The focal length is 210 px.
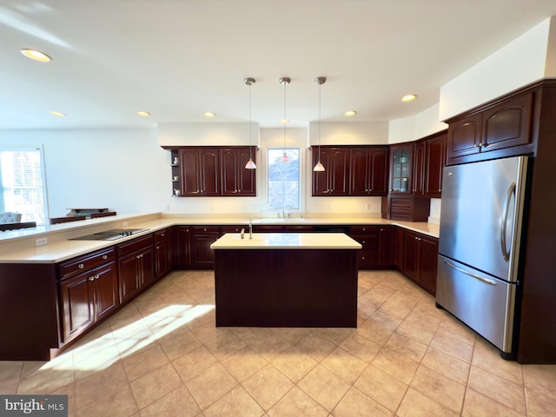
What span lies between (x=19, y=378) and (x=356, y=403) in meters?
2.59

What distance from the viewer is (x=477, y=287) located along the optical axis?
2.08 m

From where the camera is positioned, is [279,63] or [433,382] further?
[279,63]

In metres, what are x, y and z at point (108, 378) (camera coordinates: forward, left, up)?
(1.69, 1.34, -1.34)

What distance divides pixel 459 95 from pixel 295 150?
270 cm

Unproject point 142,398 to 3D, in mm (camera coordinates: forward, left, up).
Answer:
(1527, 961, -1350)

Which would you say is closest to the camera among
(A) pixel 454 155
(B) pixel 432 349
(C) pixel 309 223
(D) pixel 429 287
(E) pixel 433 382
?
(E) pixel 433 382

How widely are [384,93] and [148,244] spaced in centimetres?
396

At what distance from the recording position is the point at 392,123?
3.98 m

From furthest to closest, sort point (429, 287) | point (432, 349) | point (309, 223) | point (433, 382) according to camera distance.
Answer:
point (309, 223) > point (429, 287) > point (432, 349) > point (433, 382)

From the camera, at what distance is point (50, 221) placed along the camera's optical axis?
10.9 feet

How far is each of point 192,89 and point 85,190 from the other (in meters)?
3.67

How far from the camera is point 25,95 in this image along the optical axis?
2.87 metres

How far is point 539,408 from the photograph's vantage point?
4.71 ft

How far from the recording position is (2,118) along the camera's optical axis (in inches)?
148

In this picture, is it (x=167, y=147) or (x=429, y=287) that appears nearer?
(x=429, y=287)

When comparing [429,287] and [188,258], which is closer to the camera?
[429,287]

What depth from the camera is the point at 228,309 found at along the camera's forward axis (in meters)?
2.33

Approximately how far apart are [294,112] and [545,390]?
3.93 meters

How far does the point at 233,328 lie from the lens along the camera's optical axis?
2307 millimetres

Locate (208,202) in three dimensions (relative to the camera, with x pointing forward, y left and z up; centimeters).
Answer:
(450, 145, 12)

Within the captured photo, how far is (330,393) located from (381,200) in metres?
3.63

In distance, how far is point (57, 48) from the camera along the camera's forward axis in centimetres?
193
